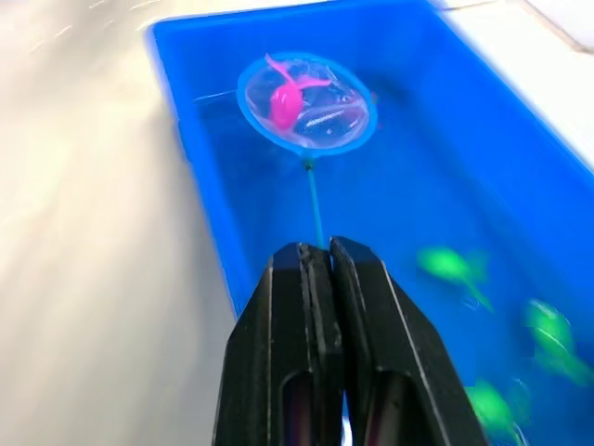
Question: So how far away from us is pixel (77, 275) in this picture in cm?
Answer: 22 centimeters.

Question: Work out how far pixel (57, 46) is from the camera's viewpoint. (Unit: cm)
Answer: 33 centimeters.

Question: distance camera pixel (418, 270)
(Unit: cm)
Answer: 22 centimeters.

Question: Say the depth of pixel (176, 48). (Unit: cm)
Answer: 22 centimeters.

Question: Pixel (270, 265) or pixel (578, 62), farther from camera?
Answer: Pixel (578, 62).

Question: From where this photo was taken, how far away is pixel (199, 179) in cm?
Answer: 17 centimeters.

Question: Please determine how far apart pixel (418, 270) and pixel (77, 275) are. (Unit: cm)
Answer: 21 centimeters.

